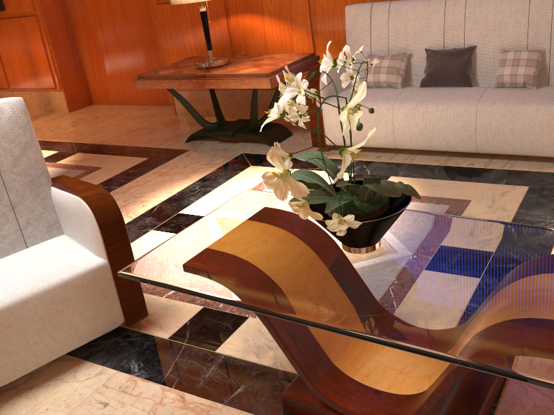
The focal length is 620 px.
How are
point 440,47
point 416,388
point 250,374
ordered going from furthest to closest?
point 440,47
point 250,374
point 416,388

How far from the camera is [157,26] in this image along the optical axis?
18.4ft

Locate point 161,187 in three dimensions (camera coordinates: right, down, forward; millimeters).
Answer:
(-775, -137, 4164)

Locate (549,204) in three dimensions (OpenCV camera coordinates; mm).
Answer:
(1390, -18, 3131)

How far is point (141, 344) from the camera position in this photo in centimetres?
250

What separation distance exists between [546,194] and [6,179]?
8.60 feet

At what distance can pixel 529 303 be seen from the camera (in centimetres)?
154

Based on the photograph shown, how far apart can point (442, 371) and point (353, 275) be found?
37 centimetres

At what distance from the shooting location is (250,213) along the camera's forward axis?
7.58 ft

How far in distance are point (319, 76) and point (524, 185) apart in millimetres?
1529

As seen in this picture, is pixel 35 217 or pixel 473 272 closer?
pixel 473 272

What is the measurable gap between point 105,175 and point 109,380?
2.50 metres

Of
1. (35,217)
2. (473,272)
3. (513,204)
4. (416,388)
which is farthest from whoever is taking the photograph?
(513,204)

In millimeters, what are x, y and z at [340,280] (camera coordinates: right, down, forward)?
(181, 208, 1778)

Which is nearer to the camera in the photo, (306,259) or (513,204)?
(306,259)

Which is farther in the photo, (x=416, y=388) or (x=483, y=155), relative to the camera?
(x=483, y=155)

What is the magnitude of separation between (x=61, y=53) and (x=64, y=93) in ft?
1.40

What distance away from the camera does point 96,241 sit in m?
2.42

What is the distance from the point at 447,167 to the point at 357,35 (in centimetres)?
121

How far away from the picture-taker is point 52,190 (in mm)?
2652

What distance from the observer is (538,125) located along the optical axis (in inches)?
137

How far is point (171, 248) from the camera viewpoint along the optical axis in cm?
212

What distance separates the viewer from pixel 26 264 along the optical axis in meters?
2.41
